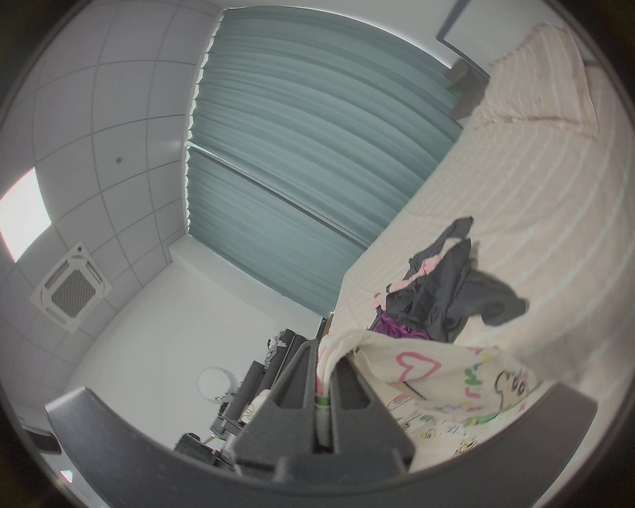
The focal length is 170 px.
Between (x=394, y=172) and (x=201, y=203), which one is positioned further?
(x=201, y=203)

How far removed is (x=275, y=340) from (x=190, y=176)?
2693 mm

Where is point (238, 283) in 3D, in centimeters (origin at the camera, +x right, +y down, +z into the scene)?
(-123.2, 46.5, 254.2)

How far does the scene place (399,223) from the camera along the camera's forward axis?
1068 millimetres

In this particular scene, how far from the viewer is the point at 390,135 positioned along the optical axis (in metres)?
1.124

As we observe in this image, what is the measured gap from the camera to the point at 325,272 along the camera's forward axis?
2218mm

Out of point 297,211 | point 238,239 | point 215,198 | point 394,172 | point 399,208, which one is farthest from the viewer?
point 238,239

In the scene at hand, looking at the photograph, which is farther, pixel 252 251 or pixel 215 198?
pixel 252 251

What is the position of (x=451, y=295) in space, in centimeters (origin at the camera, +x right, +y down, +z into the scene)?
(33.0, 10.1, 34.9)

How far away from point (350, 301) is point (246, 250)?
1.818m

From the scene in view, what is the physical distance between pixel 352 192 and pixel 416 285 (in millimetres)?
1246

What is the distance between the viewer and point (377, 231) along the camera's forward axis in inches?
64.79

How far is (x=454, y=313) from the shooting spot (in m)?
0.321

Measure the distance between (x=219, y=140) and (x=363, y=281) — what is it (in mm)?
2053

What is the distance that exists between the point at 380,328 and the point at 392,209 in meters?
1.242

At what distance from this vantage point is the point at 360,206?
61.22 inches

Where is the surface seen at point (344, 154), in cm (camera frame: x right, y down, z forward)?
(23.1, -85.0, 132.6)

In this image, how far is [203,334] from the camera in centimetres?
213.1

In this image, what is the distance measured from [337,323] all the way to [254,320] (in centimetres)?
197.1

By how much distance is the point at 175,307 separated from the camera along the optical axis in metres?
2.157

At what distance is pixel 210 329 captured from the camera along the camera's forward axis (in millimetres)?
2225

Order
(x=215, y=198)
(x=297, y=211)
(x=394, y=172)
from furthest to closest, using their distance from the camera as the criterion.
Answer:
(x=215, y=198) → (x=297, y=211) → (x=394, y=172)
